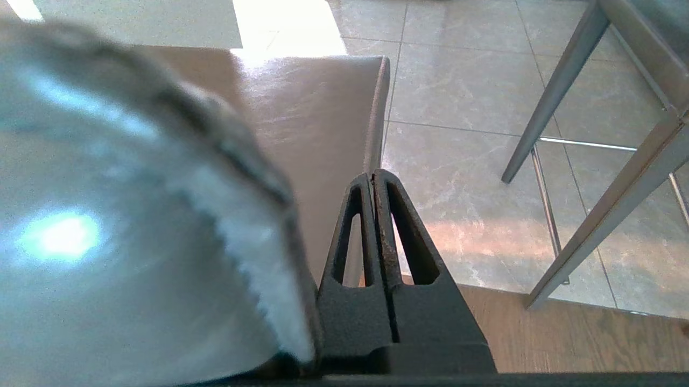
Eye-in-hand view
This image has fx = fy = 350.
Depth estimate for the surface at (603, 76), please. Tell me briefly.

Its depth is about 155.8 centimetres.

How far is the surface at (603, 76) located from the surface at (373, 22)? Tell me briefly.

It's about 115.1 centimetres.

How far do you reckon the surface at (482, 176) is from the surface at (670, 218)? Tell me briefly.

It's about 55.7 centimetres.

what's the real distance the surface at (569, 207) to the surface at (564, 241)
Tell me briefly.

Close to 13.8 centimetres.

